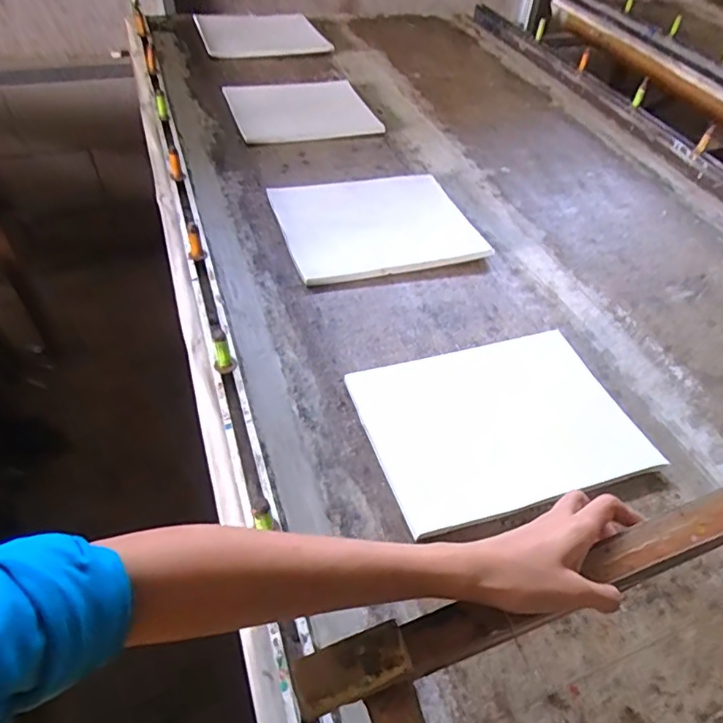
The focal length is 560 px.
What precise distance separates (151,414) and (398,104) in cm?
119.6

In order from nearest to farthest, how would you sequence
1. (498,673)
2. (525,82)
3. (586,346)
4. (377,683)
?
1. (377,683)
2. (498,673)
3. (586,346)
4. (525,82)

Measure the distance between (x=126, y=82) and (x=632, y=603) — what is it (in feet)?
5.894

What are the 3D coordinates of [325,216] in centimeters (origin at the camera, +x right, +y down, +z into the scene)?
(-5.1, -20.8, 81.0)

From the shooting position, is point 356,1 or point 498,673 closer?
point 498,673

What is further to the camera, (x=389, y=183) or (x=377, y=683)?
(x=389, y=183)

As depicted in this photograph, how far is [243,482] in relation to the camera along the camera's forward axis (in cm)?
48.2

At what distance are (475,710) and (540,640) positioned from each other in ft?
0.257

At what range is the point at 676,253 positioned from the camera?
83.5cm

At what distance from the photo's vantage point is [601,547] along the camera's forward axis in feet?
1.171

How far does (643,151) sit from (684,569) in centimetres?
86.9

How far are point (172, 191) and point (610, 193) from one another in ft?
2.334

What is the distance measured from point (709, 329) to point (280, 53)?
102.3 cm

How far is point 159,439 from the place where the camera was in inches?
68.80

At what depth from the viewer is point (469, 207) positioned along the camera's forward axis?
0.884m

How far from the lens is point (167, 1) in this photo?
5.743 feet

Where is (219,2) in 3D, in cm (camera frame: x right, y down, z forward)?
(-42.1, -106.7, 170.6)

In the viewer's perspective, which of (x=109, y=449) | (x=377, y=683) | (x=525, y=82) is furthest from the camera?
(x=109, y=449)

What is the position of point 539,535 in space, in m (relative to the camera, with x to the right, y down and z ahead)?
(0.113, 0.110, 0.345)

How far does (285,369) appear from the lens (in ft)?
2.022

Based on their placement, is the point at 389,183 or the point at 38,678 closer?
the point at 38,678

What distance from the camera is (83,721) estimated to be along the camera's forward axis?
108.5cm

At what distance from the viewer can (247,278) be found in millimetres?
715
